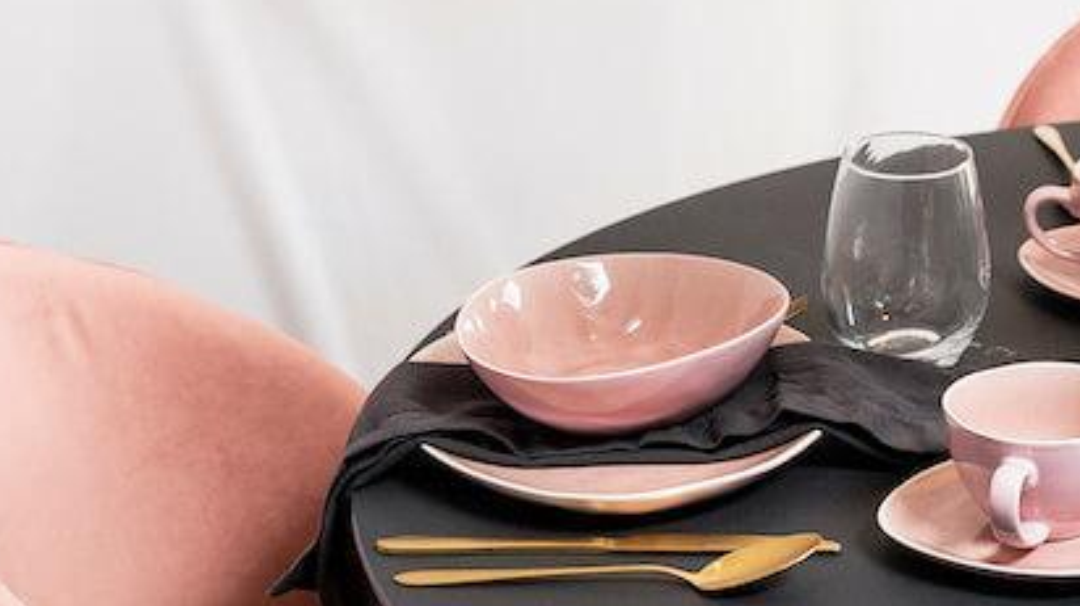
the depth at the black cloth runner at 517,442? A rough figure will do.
256 centimeters
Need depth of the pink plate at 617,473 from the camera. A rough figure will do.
252 centimeters
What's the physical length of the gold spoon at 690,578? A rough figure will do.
24 centimeters
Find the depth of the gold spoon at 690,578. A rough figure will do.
242 centimeters
